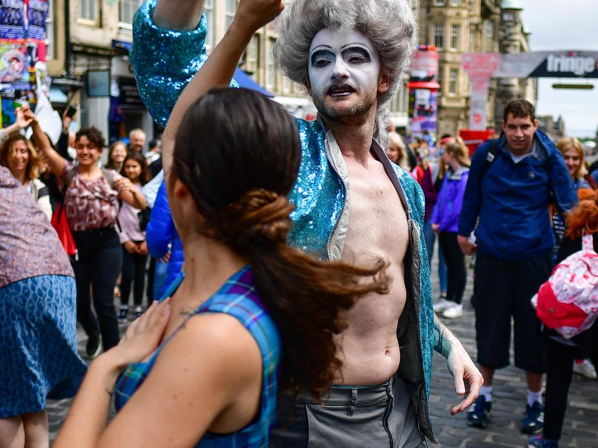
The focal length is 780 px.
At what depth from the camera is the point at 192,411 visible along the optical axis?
1.28 meters

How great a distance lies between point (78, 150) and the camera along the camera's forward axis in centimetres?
666

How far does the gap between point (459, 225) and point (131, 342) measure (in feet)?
15.6

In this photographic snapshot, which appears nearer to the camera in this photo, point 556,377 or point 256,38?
point 556,377

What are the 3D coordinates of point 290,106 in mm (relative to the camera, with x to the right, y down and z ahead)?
(-236, -3522, 23364)

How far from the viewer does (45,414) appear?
4072mm

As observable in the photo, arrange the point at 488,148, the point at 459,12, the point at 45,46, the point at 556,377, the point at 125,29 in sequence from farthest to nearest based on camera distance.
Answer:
the point at 459,12 > the point at 125,29 > the point at 45,46 > the point at 488,148 > the point at 556,377

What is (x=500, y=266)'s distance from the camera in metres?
5.42

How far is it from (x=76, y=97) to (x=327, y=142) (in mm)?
17557

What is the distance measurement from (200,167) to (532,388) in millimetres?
4537

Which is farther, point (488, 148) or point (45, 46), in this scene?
point (45, 46)

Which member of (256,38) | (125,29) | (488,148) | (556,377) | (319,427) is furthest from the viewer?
(256,38)

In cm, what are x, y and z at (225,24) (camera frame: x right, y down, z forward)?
(-222, -612, 2413)

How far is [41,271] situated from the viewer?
385 centimetres

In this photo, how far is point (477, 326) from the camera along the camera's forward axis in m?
5.52

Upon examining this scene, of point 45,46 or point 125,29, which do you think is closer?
point 45,46

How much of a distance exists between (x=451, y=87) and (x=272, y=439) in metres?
61.7

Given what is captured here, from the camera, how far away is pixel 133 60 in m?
2.08

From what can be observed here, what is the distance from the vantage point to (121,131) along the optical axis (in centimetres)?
2074

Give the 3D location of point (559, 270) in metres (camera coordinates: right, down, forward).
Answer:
(1.57, 0.28, 4.60)

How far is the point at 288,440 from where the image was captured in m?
2.03

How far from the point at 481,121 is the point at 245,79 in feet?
88.9

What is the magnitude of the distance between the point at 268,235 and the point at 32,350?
2.75 meters
